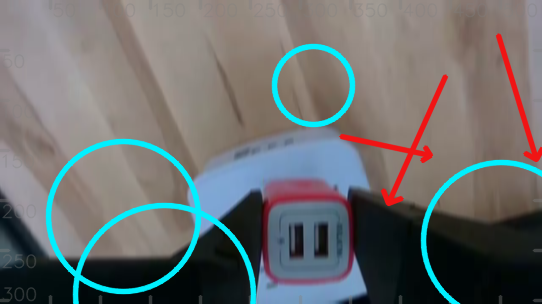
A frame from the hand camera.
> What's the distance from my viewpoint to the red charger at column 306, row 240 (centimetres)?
8.2 centimetres
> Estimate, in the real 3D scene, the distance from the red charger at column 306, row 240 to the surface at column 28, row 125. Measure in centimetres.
17.8 centimetres
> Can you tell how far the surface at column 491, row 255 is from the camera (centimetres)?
4.1 centimetres
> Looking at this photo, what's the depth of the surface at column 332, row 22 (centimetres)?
15.0 centimetres
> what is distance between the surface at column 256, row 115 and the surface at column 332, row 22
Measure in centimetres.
6.7 centimetres
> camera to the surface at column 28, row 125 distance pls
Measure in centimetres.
16.0 centimetres
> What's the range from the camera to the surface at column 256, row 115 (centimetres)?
16.4 centimetres
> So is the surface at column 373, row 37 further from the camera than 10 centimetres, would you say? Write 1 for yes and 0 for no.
1
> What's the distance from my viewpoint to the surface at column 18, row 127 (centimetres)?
16.0 centimetres
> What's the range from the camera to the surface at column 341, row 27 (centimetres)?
15.1 centimetres
